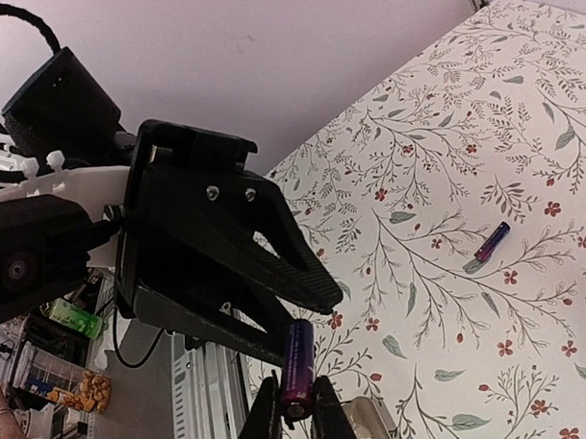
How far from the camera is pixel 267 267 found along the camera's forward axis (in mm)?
109

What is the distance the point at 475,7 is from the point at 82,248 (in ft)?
2.529

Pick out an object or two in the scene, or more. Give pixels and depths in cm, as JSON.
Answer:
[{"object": "purple battery", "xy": [298, 363], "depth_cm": 9.3}]

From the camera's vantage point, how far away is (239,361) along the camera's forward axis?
1.290 ft

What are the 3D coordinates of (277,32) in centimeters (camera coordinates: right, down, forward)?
(-2.7, -32.8, 51.0)

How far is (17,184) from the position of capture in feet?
0.302

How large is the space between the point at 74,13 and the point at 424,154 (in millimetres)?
601

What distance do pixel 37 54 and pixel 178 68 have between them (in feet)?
0.907

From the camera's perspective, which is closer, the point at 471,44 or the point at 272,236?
the point at 272,236

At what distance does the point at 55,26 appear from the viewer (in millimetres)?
397

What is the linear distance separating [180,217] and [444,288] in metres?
0.252

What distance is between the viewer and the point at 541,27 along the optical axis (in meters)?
0.348

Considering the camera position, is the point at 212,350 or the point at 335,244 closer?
the point at 335,244

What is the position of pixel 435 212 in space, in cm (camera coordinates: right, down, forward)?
(15.3, -0.7, 33.0)

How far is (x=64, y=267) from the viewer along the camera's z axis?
105 mm

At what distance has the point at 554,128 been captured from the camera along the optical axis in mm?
272

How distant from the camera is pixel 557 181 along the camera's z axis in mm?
247

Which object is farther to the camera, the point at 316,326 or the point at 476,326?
the point at 316,326
